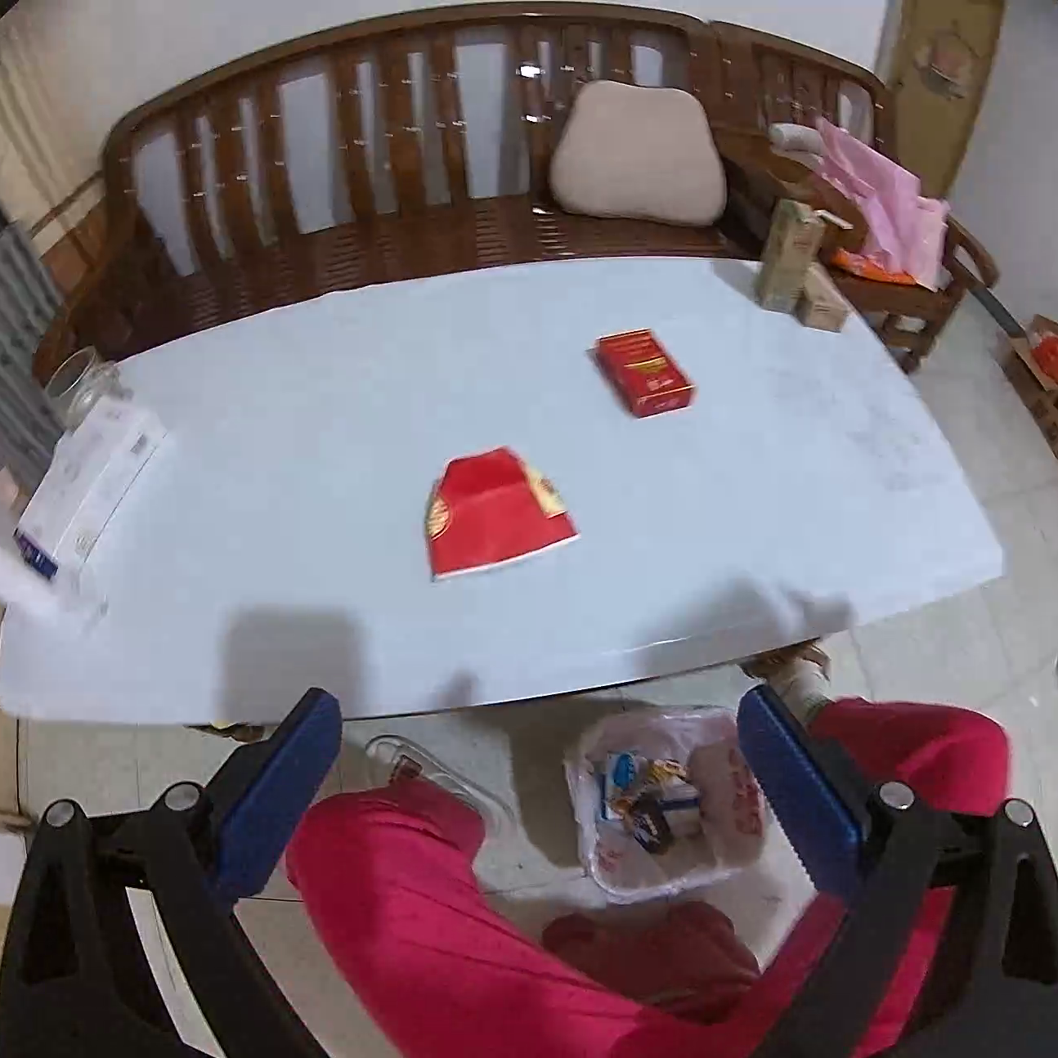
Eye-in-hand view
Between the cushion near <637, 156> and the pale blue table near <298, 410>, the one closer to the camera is the pale blue table.
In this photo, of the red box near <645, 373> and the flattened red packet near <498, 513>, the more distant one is the red box.
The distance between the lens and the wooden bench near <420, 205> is 40.9 inches.
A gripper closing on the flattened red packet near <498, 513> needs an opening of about 3.8 inches.
